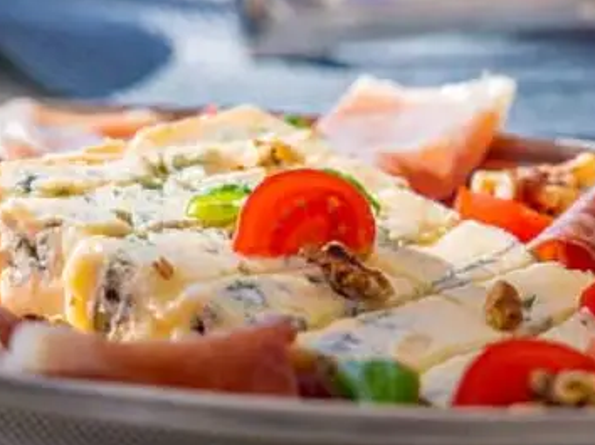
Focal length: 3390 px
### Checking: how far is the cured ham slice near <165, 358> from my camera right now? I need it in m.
Around 0.674 m

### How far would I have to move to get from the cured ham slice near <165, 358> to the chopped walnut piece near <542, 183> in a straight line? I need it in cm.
Around 16.3 cm

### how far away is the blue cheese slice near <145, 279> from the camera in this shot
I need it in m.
Around 0.704 m

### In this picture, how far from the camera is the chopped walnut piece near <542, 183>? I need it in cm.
Around 80.9 cm

